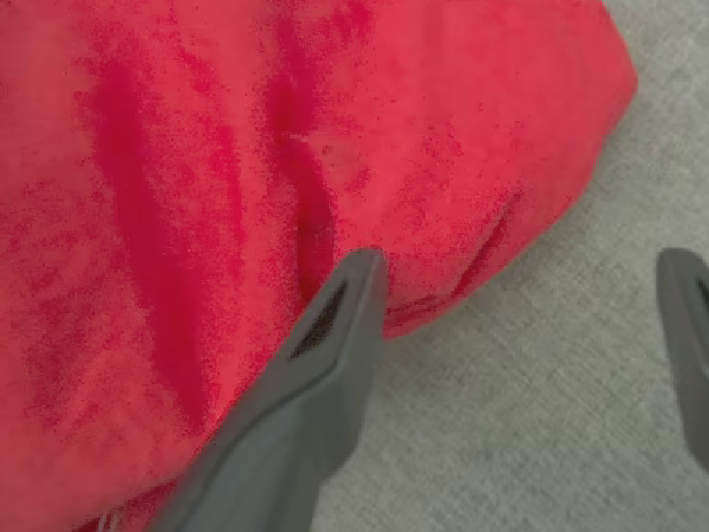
How far does the camera sit from the surface at <348, 364>?
[A] 2.9 cm [B] 5.2 cm [C] 9.1 cm
=> C
From where this photo was taken, how far away is the surface at <351, 354>?
[A] 14.1 cm [B] 6.0 cm [C] 9.2 cm [D] 21.7 cm
=> C
hey which is further back, the surface at <488, 148> or the surface at <672, 18>
[A] the surface at <488, 148> [B] the surface at <672, 18>
=> B
Give the depth of the surface at <305, 95> relative to the camera.
[A] 14.9 cm [B] 24.6 cm
=> A
distance camera the surface at <20, 326>
[A] 6.3 cm [B] 25.7 cm [C] 3.1 cm [D] 12.7 cm
=> D
